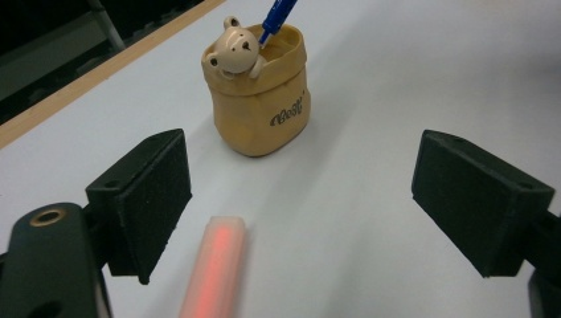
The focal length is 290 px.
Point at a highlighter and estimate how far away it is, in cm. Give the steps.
Pixel: (216, 272)
Endpoints: (194, 264), (240, 273)
Span in the image = sqrt((240 - 194)**2 + (273 - 264)**2) = 47 px
Real span ~ 2.7 cm
Depth = focal length * real span / span in the image = 290 * 2.7 / 47 = 16.7 cm
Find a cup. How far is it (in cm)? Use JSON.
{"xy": [259, 100], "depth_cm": 20.3}
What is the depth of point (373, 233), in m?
0.182
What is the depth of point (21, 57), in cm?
132.6
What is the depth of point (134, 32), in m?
2.171
